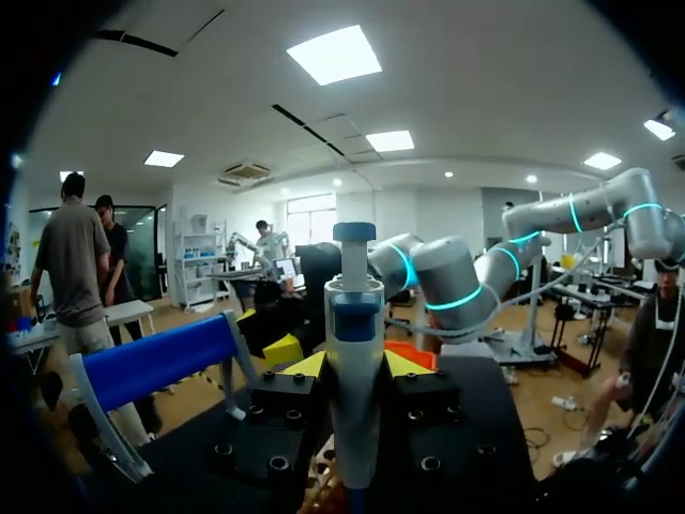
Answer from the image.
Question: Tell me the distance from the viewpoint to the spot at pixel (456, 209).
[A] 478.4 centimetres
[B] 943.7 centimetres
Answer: A

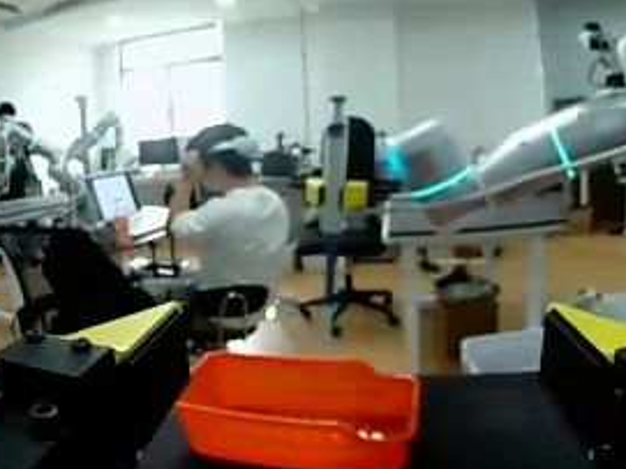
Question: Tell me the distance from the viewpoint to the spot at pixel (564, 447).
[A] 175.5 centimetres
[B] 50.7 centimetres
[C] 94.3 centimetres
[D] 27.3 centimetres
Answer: B

